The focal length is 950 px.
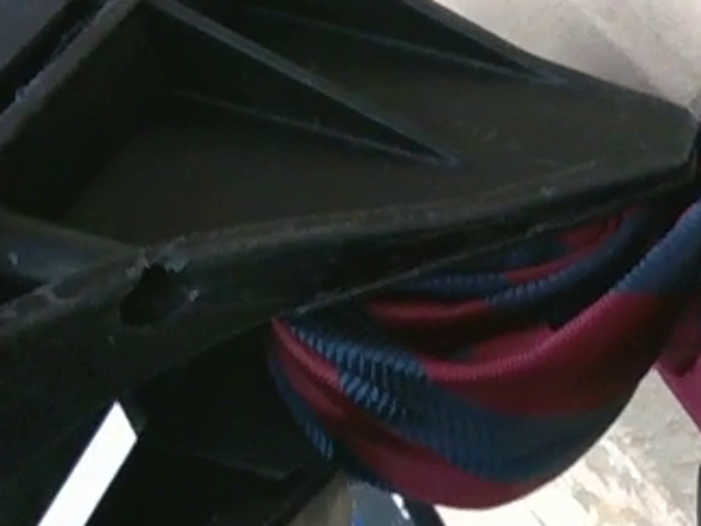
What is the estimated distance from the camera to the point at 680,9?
5.62 inches

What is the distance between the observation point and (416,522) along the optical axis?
363mm

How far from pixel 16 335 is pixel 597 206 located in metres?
0.075

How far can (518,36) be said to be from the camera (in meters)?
0.189

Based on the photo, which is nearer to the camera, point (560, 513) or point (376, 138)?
point (376, 138)

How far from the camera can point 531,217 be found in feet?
0.418

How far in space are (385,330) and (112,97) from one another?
0.047 m

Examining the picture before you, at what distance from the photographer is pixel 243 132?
0.138m

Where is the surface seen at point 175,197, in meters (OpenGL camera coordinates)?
(-0.022, 0.009, -0.131)

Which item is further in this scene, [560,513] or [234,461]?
[560,513]

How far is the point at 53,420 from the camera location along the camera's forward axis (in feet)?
0.372

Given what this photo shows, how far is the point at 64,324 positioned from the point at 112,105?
0.038 meters

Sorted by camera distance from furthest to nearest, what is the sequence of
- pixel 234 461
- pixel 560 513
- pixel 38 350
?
pixel 560 513 → pixel 234 461 → pixel 38 350

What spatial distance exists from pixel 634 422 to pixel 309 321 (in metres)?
0.097

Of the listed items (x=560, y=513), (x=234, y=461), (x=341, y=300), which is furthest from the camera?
(x=560, y=513)

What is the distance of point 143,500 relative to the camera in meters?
0.161

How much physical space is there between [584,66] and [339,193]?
2.64 inches

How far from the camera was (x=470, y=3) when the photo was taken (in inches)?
7.94

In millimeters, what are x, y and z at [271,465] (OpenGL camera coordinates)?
(-12, -33, -160)

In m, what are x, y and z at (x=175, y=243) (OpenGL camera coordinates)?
(-0.019, 0.002, -0.113)

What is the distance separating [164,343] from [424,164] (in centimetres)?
4.2

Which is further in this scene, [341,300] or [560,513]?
[560,513]

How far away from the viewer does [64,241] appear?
0.372 ft
